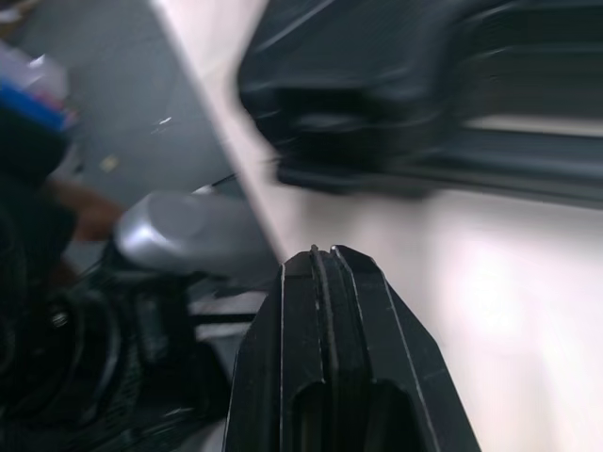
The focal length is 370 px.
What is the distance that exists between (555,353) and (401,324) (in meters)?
0.064

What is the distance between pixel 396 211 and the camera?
0.135 m

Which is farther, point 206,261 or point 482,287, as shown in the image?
point 206,261

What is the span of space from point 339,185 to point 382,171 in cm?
1.3

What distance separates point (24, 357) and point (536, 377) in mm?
247

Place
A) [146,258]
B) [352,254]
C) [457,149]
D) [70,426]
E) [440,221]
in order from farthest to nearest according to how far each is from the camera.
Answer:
1. [146,258]
2. [70,426]
3. [440,221]
4. [457,149]
5. [352,254]

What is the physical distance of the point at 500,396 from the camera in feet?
0.327

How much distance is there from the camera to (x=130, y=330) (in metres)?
0.265

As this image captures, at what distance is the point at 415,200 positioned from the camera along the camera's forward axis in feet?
0.436

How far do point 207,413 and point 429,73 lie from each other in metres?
0.328

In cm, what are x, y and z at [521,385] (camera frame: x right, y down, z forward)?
(6.0, 4.4, 9.9)

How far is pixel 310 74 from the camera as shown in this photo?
0.100 meters

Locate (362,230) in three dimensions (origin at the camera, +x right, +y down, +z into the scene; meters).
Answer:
(0.023, 0.002, 0.139)

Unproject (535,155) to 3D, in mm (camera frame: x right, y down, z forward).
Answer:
(62, -18, 96)

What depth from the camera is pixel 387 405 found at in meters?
0.056

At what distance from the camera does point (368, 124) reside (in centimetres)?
10.0

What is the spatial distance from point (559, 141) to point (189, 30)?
224 millimetres

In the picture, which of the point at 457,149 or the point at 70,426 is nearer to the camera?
the point at 457,149

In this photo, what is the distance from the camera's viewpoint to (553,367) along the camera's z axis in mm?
97

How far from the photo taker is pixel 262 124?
0.386ft

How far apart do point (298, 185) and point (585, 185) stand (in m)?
0.079

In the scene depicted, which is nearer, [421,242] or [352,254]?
[352,254]

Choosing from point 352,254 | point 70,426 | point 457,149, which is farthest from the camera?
point 70,426
